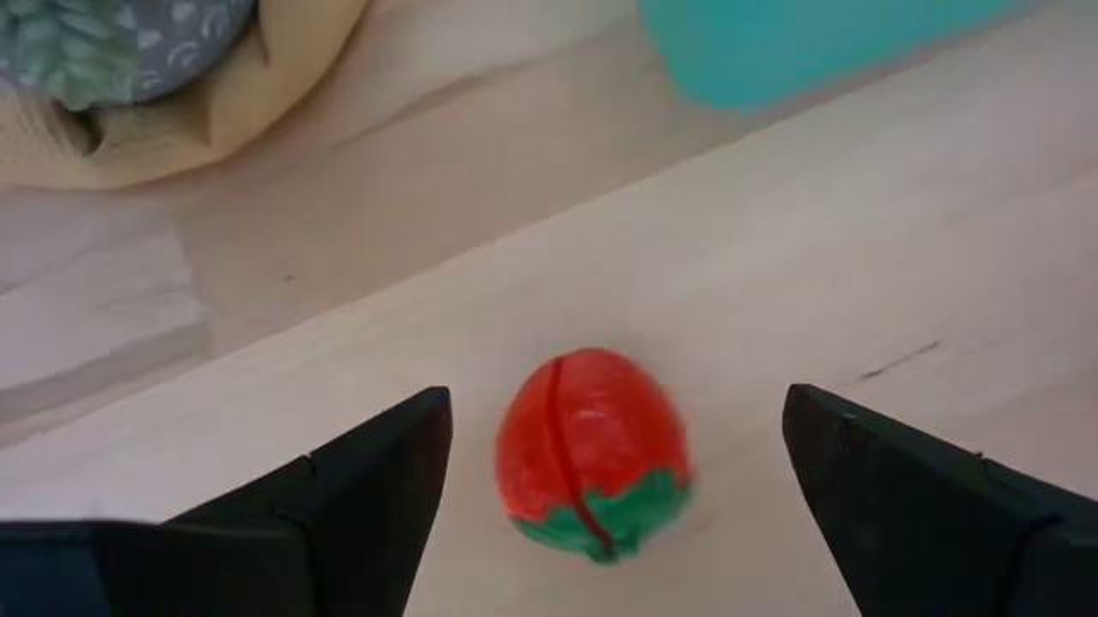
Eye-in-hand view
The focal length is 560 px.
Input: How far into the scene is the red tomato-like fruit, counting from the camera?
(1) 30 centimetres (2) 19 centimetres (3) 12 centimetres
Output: 3
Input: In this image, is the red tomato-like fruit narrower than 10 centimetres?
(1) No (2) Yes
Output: 2
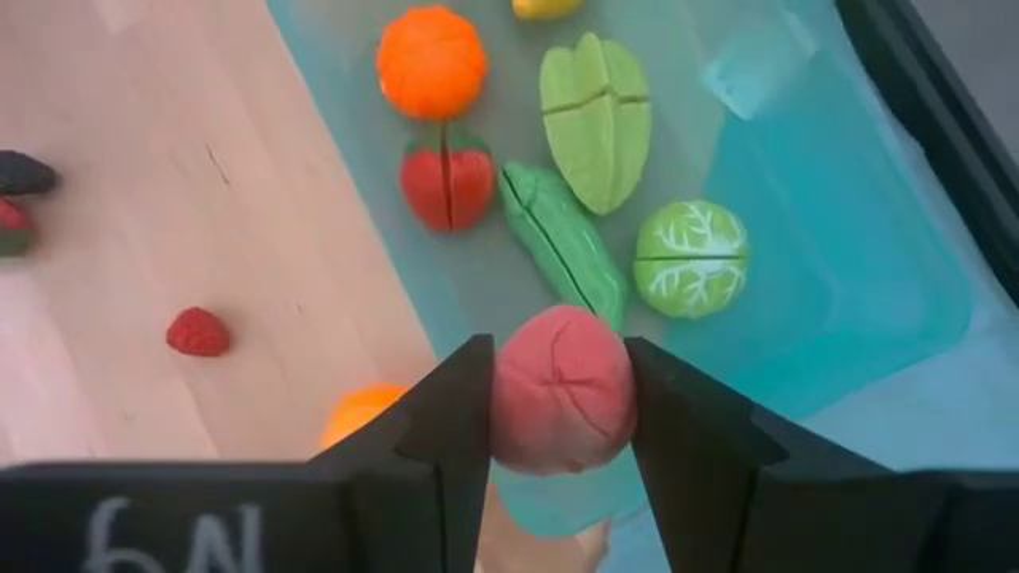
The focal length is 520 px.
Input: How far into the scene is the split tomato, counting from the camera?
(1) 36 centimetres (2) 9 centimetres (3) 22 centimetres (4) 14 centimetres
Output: 3
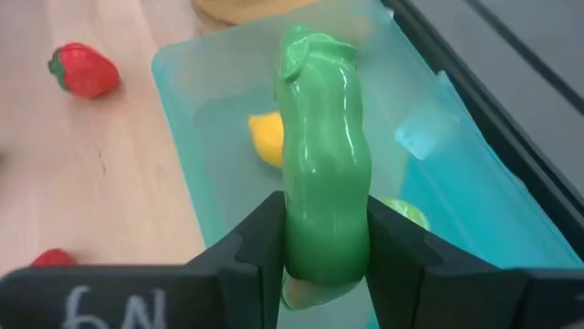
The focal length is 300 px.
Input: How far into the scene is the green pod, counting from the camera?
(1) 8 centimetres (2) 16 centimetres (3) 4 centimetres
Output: 1
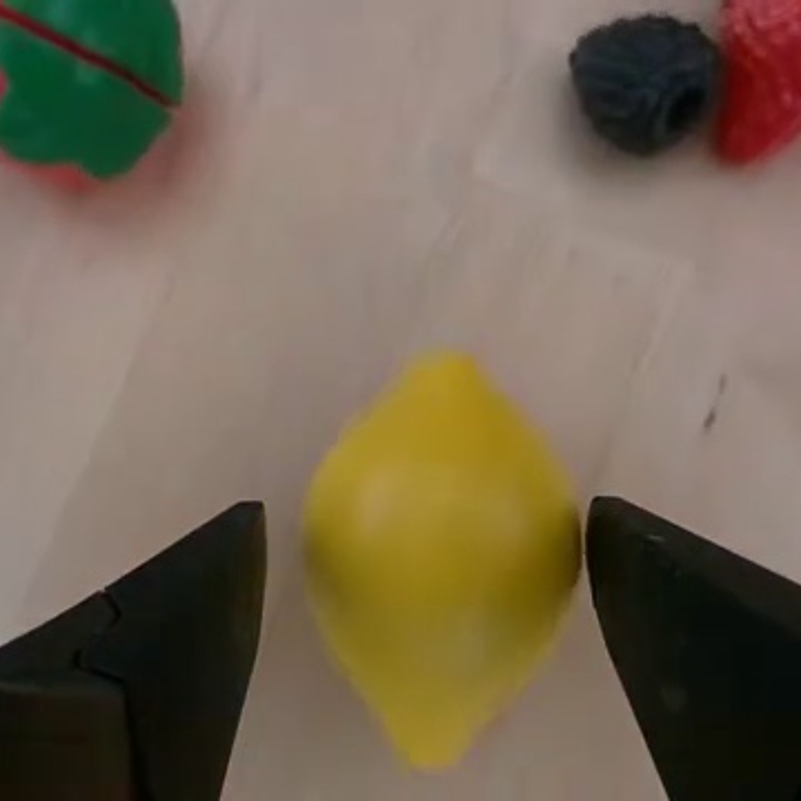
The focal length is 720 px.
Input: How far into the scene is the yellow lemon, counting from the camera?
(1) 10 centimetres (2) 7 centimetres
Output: 1
